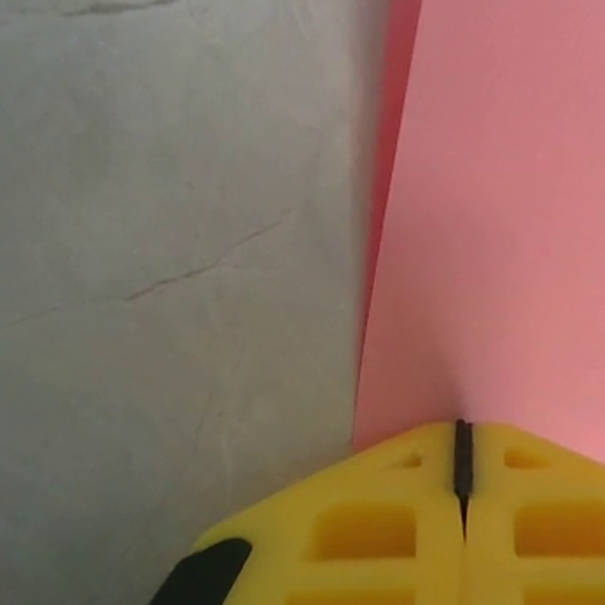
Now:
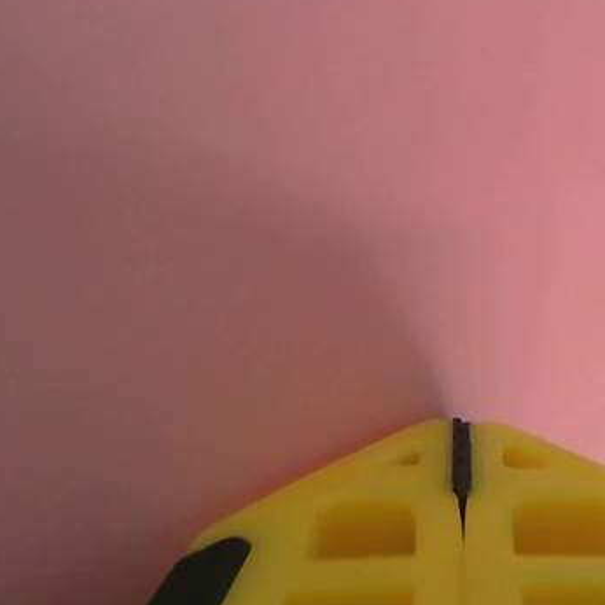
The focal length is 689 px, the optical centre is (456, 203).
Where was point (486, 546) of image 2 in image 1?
on the gripper
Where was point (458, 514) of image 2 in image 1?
on the gripper
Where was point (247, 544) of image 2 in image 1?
on the gripper
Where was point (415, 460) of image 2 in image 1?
on the gripper
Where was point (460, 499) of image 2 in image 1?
on the gripper
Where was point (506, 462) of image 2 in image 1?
on the gripper
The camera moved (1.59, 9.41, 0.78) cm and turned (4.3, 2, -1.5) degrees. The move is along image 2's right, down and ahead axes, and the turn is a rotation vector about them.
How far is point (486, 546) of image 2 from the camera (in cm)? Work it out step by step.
Match in image 1: it moves with the camera, so can't triangulate
Estimated depth: about 6.1 cm
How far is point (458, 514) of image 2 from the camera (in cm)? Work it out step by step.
Match in image 1: it moves with the camera, so can't triangulate
Estimated depth: about 6.6 cm
